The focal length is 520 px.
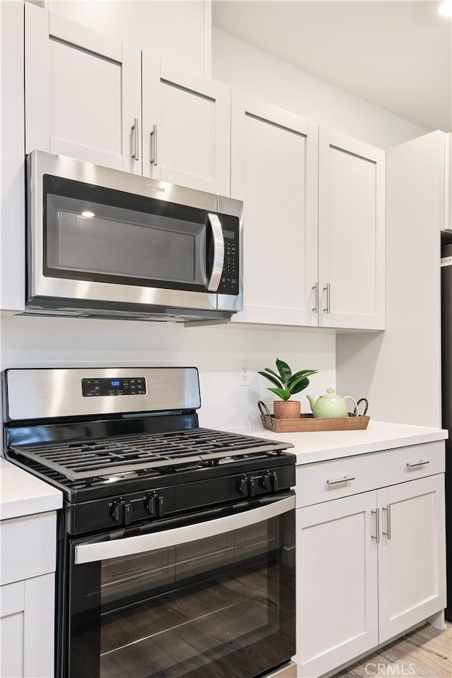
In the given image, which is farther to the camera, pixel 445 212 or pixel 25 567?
pixel 445 212

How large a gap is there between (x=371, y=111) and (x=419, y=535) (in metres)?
2.42

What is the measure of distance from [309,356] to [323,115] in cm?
136

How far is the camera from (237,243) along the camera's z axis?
6.22 ft

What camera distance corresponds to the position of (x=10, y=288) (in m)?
1.48

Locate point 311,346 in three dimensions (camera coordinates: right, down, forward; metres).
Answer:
(0.45, 0.04, 2.72)

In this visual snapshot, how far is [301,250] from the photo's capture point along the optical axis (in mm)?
2242

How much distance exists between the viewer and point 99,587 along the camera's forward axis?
1.25m

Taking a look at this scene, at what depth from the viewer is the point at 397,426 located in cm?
248

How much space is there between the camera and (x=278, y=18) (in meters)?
2.38

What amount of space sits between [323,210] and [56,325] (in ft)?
4.12

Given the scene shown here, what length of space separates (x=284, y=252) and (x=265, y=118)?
54 cm

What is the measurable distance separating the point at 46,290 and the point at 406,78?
2.46 metres

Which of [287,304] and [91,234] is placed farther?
[287,304]

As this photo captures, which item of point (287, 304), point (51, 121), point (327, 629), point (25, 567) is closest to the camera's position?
point (25, 567)

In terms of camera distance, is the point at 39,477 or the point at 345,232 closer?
the point at 39,477

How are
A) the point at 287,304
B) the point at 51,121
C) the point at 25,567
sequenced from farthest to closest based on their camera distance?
the point at 287,304 > the point at 51,121 > the point at 25,567

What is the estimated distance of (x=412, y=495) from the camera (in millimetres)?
2184

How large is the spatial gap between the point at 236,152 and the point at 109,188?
633 mm

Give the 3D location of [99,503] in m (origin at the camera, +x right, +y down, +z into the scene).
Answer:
(-0.30, 0.39, 1.23)

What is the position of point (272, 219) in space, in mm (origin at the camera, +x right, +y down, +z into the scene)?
(191, -494, 2141)

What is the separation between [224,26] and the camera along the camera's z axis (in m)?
2.45

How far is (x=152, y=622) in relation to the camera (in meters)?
1.35
